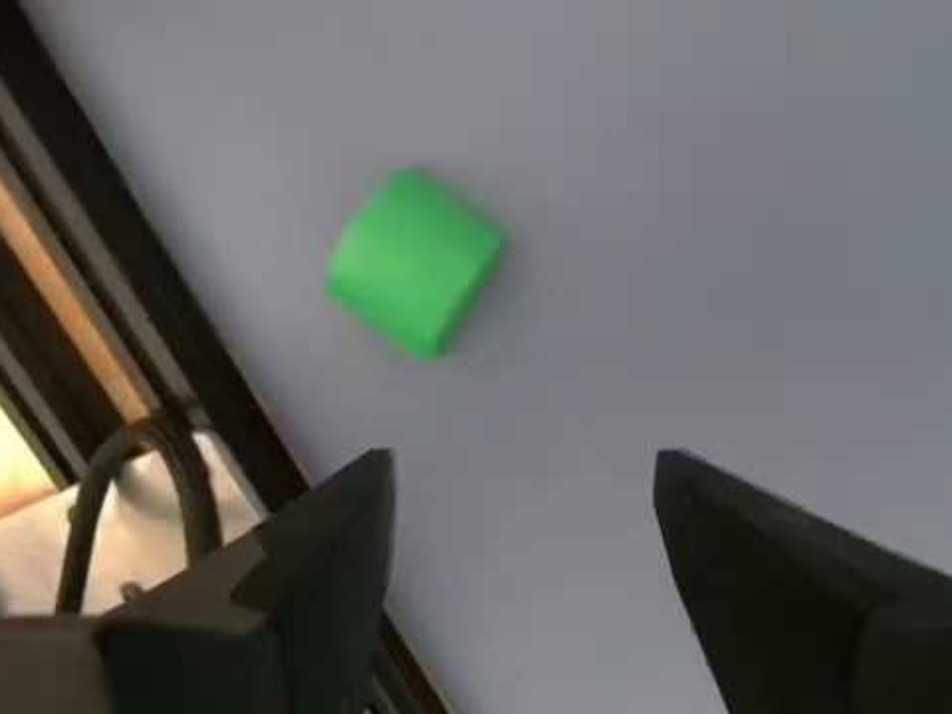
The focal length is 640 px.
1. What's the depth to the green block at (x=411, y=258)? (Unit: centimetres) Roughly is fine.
~15 centimetres
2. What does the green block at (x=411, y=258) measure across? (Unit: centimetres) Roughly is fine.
~4 centimetres
